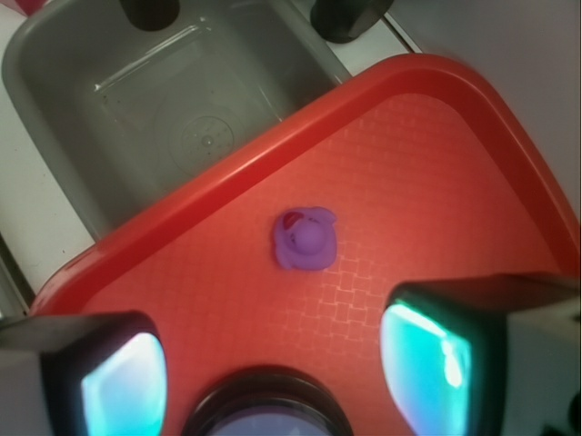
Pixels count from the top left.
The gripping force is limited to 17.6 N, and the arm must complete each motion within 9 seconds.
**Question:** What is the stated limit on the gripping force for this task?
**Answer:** 17.6 N

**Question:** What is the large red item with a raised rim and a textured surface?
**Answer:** It is a tray.

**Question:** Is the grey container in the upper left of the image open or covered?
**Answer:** Open at the top

**Question:** does the spot at (306,240) exceed 6cm in distance from the camera
**Answer:** yes

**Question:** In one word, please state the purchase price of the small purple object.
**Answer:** Unknown

**Question:** Can you tell how far the surface at (185,48) is from the camera?
**Answer:** ~17.4cm

